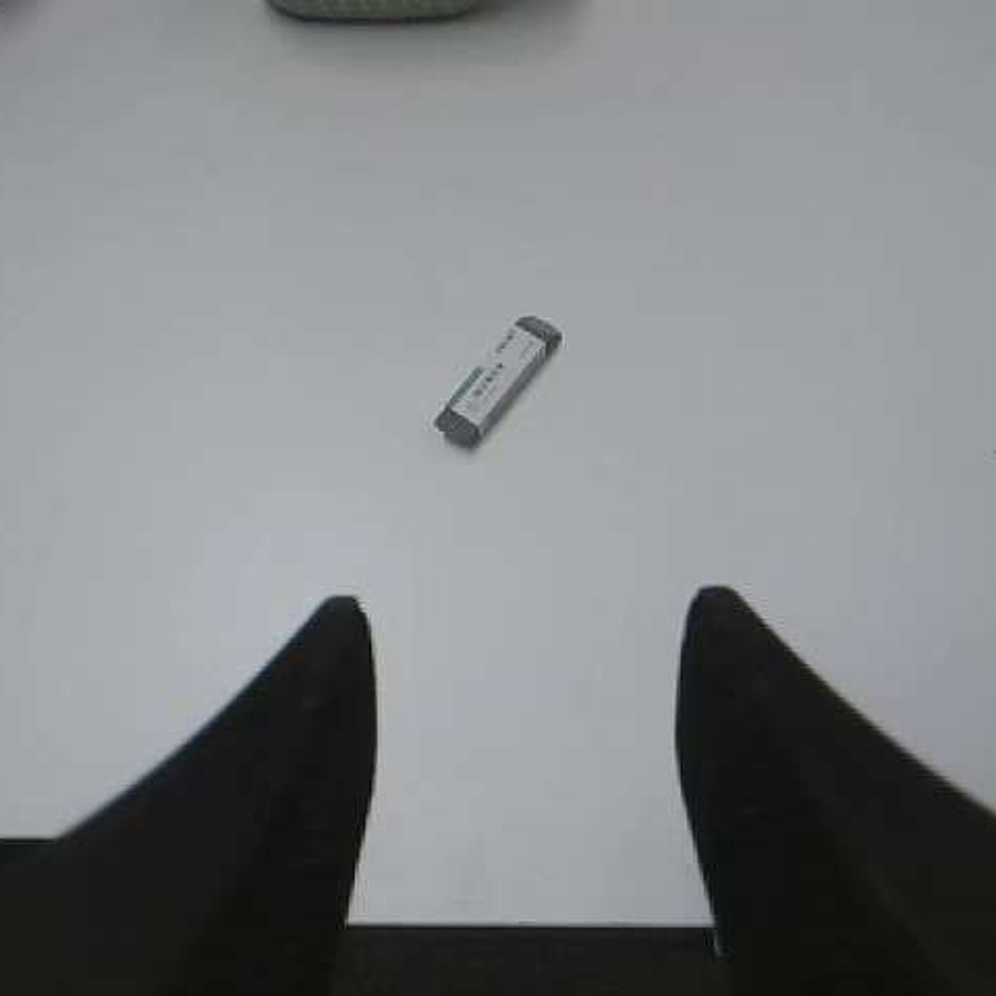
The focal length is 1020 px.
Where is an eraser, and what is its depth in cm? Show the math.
Position in the image: (532, 341)
Endpoints: (449, 439), (546, 322)
Apparent size = √((546 - 449)² + (439 - 322)²) = 152 px
Real size ≈ 6.1 cm
Depth = focal length · real size / apparent size = 1020 · 6.1 / 152 = 40.9 cm
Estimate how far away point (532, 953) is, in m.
0.305
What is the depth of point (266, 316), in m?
0.409
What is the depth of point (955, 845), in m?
0.070
